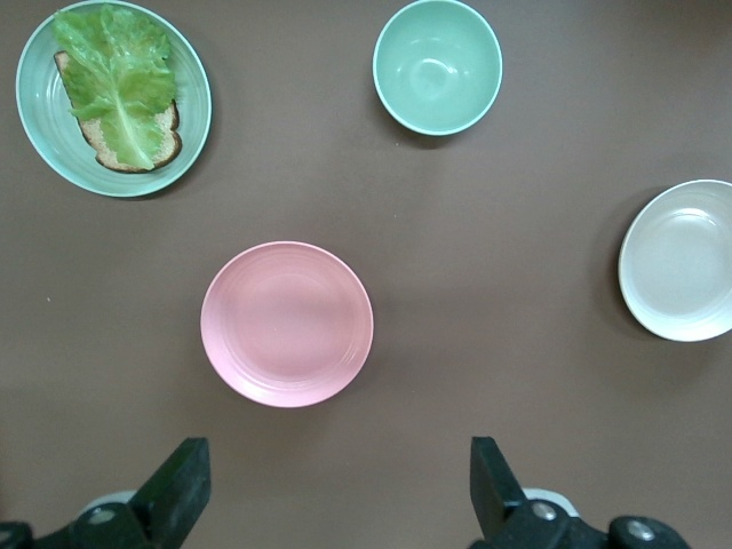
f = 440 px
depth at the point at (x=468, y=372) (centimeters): 55.9
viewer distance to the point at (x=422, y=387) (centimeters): 55.9
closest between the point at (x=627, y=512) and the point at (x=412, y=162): point at (x=412, y=162)
